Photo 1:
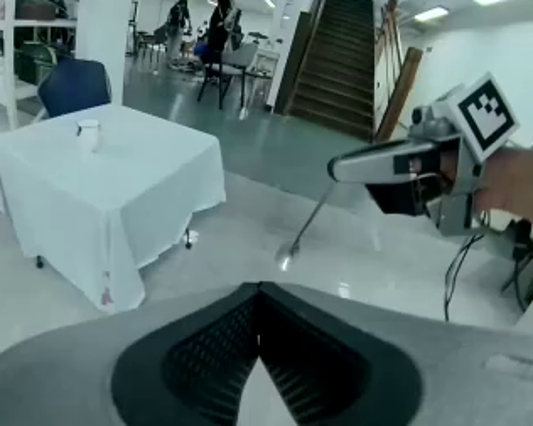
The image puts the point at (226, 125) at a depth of 8.1 feet.
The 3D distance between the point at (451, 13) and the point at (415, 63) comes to 7.6 feet.
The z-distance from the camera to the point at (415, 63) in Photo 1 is 7.9 feet.
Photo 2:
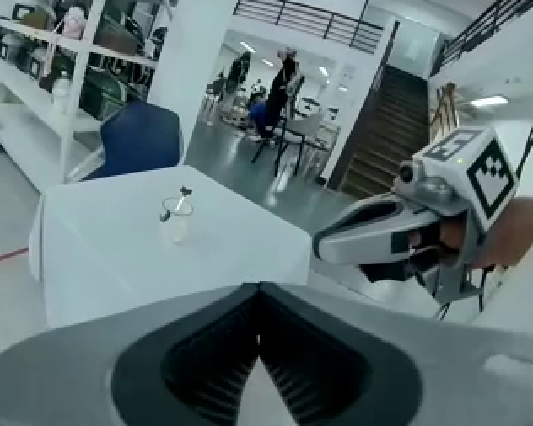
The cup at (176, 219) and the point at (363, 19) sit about 23.8 feet from each other.
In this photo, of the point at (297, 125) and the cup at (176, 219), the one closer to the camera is the cup at (176, 219).
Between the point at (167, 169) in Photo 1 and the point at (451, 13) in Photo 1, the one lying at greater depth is the point at (451, 13) in Photo 1.
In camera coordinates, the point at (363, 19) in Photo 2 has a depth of 16.8 feet.
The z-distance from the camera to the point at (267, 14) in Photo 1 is 16.7 feet.
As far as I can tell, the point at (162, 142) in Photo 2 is 3.9 feet from the camera.
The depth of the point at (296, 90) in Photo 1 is 10.2 feet.
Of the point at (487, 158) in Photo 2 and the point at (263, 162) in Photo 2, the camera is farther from the point at (263, 162) in Photo 2.
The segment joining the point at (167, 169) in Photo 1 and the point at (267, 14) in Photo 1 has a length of 21.1 feet.
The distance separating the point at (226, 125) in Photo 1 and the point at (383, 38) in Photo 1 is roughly 11.5 feet.
